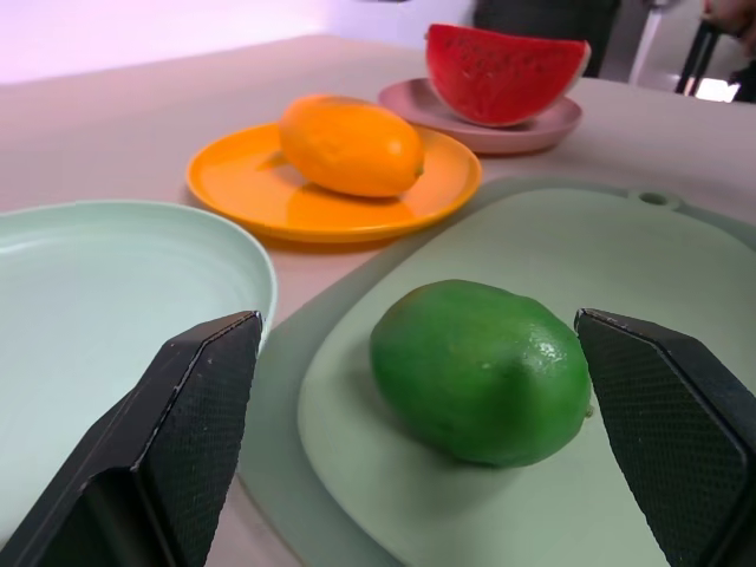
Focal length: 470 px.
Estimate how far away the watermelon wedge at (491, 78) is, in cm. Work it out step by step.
Real size ≈ 12.1 cm
Endpoints: (428, 70), (570, 88)
Apparent size = √((570 − 428)² + (88 − 70)²) = 143 px
Distance = focal length × real size ÷ apparent size = 470 × 12.1 ÷ 143 = 39.8 cm
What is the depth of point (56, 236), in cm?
22.8
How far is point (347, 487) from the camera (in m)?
0.127
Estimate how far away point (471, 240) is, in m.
0.245
